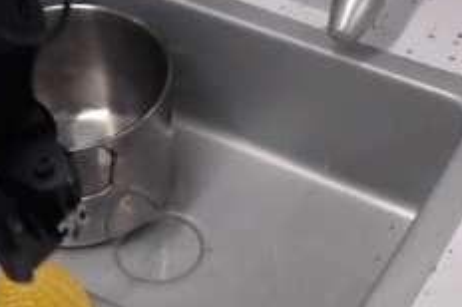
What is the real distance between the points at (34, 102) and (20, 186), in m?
0.023
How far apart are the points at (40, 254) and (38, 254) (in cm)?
0.1
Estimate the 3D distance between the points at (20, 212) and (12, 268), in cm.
3.6
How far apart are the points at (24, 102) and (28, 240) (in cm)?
4.1
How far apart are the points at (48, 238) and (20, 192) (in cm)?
4.4
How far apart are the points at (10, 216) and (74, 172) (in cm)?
2.4
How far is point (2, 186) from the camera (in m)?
0.327
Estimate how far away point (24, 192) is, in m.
0.326
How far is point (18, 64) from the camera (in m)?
0.333
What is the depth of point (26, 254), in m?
0.344
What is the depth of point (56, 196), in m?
0.322
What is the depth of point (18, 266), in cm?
35.1
